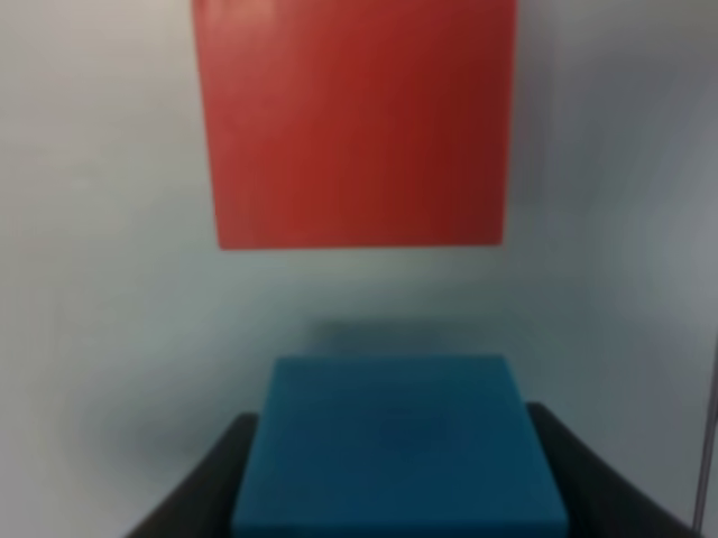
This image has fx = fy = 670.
Taking depth into account, the teal-blue matte cube near (399, 443) and the spot at pixel (195, 68) are 7.8 cm apart.
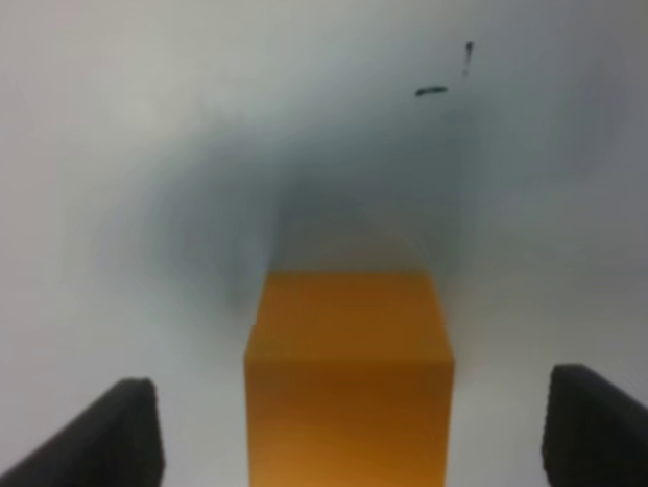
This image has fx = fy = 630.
Taking depth into account, the orange block near (350, 347) and the spot at pixel (601, 380) are 4.4 cm apart.
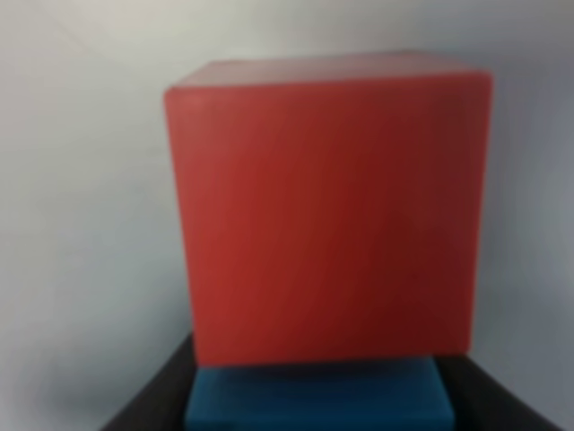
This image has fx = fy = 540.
Taking depth into account, the teal-blue cube near (318, 395) and the spot at pixel (126, 65) are 7.1 cm apart.
